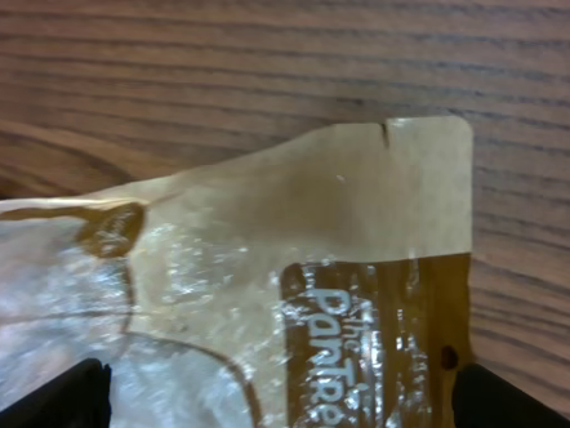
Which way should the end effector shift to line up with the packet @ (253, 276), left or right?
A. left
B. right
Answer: A
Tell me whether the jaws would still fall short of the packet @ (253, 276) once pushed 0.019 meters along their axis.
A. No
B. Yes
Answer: B
